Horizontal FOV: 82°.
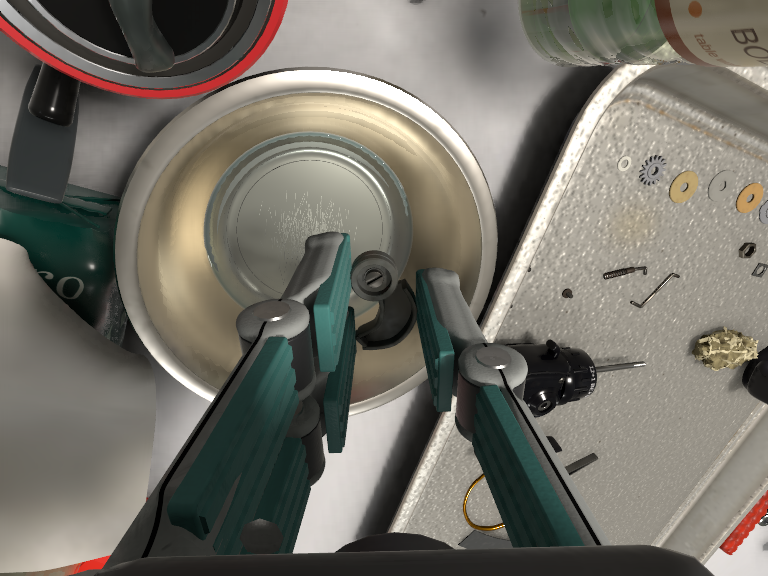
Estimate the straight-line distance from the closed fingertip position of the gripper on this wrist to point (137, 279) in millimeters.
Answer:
82

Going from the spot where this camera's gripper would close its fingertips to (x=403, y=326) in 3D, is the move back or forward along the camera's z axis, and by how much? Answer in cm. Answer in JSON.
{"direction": "forward", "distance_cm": 1.9}

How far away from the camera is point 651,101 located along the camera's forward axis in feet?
0.708

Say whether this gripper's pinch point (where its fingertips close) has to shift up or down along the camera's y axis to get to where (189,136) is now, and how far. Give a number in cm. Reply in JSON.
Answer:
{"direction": "up", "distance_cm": 5.4}

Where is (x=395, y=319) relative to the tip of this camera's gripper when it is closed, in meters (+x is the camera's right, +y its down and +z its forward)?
(0.004, 0.001, 0.018)

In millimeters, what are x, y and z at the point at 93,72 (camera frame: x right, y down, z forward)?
(-53, -39, 81)

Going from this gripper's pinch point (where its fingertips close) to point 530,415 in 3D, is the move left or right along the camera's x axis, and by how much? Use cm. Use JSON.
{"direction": "right", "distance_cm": 2.9}

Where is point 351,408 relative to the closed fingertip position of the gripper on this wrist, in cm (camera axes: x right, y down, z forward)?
(-1.4, 4.1, 5.5)

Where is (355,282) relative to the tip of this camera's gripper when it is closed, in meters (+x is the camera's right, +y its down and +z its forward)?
(-0.009, -0.012, 0.006)

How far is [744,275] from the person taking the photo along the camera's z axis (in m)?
0.283

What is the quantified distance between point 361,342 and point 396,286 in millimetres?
25

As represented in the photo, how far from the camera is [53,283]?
0.460 feet

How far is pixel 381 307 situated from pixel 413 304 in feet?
0.034

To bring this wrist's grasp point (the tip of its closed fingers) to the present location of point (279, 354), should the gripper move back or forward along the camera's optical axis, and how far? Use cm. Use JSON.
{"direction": "back", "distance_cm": 5.1}

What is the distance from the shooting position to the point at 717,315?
29.3 centimetres

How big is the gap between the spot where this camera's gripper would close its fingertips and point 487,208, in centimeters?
6.2

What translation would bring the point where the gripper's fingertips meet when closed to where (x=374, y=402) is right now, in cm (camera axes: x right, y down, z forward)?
(-0.4, 3.9, 5.7)

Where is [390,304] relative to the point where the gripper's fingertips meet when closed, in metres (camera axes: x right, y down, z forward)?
(0.002, -0.004, 0.015)

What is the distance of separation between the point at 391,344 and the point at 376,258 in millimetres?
33

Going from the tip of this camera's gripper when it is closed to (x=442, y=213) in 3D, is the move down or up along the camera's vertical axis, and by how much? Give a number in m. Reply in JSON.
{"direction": "up", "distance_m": 0.041}
